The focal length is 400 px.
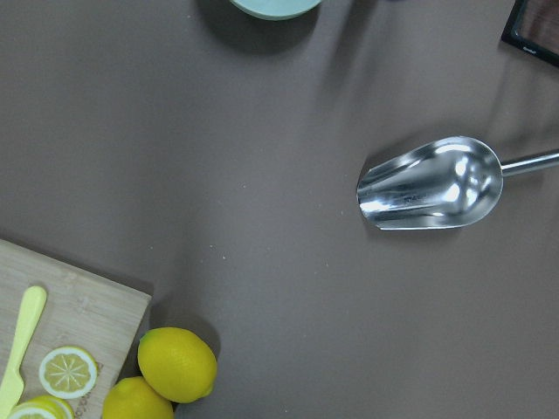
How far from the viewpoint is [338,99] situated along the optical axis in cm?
44.9

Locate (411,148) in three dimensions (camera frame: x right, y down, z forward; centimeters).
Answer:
(15.1, -6.8, 46.3)

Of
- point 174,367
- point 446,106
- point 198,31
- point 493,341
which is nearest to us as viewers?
point 174,367

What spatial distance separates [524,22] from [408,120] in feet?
0.570

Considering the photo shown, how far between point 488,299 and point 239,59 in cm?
40.6

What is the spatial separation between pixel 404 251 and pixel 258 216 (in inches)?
6.98

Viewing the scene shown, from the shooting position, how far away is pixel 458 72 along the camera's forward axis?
46.1 centimetres

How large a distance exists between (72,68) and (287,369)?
1.331 ft

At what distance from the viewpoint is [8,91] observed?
413mm

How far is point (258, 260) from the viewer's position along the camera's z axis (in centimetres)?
45.6

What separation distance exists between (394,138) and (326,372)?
28.5 centimetres

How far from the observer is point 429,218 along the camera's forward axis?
44.8 centimetres

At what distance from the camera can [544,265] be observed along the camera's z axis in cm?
49.5

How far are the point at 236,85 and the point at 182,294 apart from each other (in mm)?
237

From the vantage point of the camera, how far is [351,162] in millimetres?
457

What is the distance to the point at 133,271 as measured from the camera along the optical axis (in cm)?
44.2

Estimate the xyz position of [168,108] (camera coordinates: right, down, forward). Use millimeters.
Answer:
(-120, -106, 431)

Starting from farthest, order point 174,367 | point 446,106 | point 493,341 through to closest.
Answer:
point 493,341
point 446,106
point 174,367

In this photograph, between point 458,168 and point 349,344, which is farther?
point 349,344

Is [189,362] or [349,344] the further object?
[349,344]

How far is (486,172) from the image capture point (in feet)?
1.423

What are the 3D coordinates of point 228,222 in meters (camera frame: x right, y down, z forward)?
(-0.058, 0.015, 0.449)

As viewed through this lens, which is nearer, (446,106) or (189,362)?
(189,362)
